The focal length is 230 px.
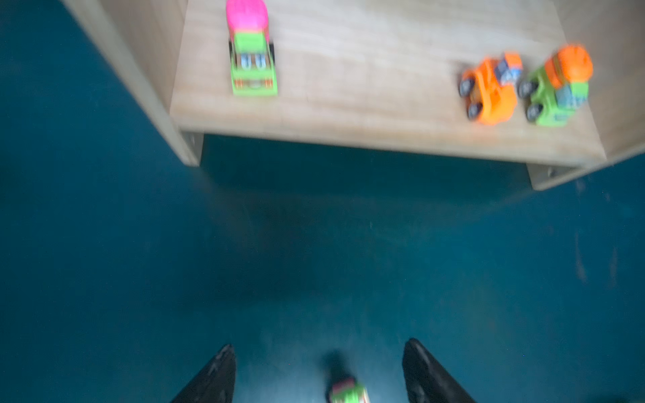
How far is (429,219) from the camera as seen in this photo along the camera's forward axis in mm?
235

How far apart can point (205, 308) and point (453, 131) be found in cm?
24.0

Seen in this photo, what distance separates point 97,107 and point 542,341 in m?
0.473

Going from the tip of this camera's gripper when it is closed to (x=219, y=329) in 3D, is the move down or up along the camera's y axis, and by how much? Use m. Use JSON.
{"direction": "down", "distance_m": 0.028}

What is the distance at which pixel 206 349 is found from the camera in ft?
0.569

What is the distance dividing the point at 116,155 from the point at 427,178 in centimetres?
29.9

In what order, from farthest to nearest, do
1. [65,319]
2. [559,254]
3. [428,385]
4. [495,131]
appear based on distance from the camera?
[559,254]
[495,131]
[65,319]
[428,385]

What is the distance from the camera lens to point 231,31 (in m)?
0.138

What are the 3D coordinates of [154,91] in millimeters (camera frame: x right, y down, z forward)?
(-93, -70, 129)

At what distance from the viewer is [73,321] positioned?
16.3 cm

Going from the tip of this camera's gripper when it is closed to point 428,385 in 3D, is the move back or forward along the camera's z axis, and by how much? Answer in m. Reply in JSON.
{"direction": "back", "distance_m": 0.024}

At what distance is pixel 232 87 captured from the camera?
15.7 centimetres

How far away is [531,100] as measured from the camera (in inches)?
8.07

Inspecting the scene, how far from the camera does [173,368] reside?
16.7 cm

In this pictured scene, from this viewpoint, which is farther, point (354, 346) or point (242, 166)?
point (242, 166)

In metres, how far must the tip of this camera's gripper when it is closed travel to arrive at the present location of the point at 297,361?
0.104

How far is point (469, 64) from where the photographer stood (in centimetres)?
20.4

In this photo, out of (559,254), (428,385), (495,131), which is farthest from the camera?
(559,254)

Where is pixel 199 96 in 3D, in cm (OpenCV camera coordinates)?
(-8.0, -7.9, 15.2)

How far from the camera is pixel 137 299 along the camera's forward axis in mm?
173

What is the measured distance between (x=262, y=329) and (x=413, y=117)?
200 millimetres

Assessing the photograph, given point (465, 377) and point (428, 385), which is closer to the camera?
point (428, 385)

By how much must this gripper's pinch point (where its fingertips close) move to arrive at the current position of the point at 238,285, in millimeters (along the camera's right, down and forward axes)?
(-66, -1, 94)

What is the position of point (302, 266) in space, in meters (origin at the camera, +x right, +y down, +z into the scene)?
(-0.013, 0.038, 0.201)

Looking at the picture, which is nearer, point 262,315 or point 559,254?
point 262,315

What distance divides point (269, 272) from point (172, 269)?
0.254ft

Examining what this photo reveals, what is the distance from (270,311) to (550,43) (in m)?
0.368
